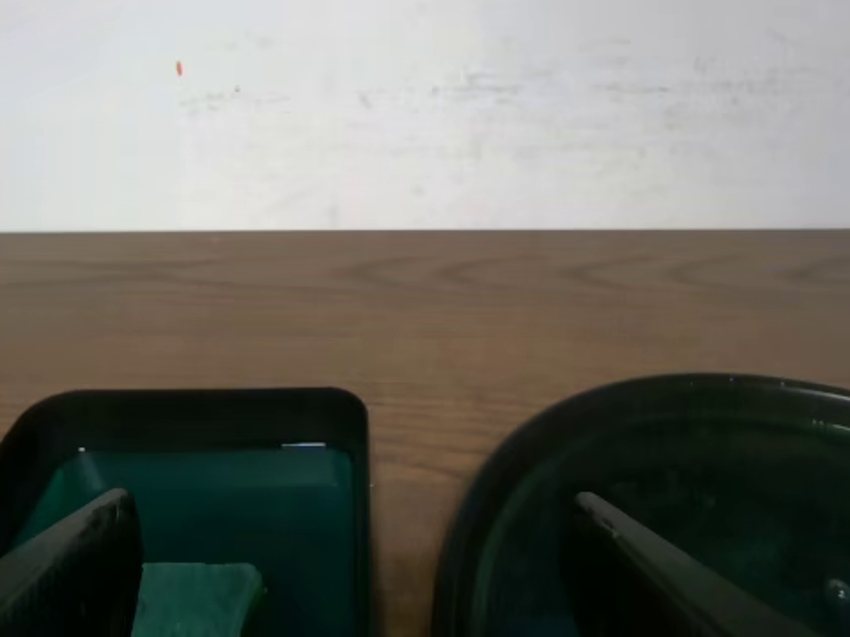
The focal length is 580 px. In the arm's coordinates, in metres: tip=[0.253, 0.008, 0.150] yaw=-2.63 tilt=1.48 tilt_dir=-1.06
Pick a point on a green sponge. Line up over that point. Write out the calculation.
Green sponge: at (199, 598)
Spot straight below the gripper: below the image
Offset right in the image ≈ -0.062 m
Offset up in the image ≈ 0.074 m
Image right, in the arm's axes = (cos(yaw), sin(yaw)) = (cos(-2.63), sin(-2.63)) = (-0.872, -0.490)
Image up, in the arm's axes = (-sin(yaw), cos(yaw)) = (0.490, -0.872)
Move = offset right · image right + offset up · image up = -0.062 · (-0.872, -0.490) + 0.074 · (0.490, -0.872) = (0.090, -0.034) m
Goal = tip + move = (0.253, 0.008) + (0.090, -0.034) = (0.343, -0.026) m
Distance to move = √(0.090² + (-0.034)²) = 0.096 m
Lined up before moving (within 0.02 m)? 0.096 ≥ 0.02, so no
